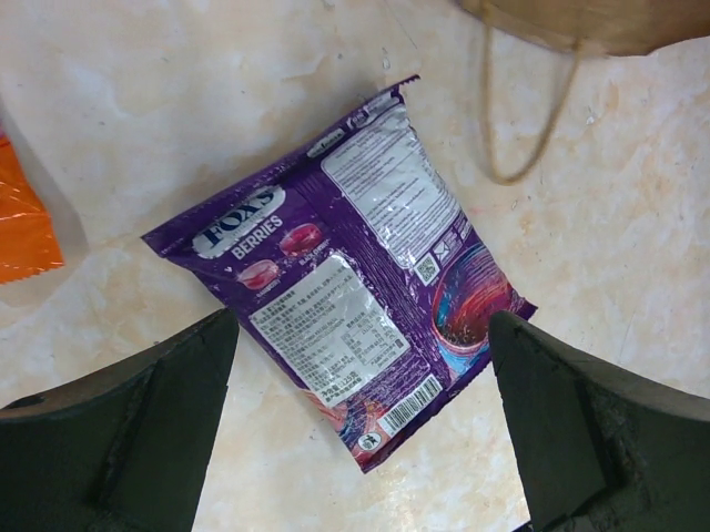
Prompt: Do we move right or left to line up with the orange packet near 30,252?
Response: I'm going with left.

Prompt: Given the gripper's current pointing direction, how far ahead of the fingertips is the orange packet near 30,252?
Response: 2.3cm in the pointing direction.

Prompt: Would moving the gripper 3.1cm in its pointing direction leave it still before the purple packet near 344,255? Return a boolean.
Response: true

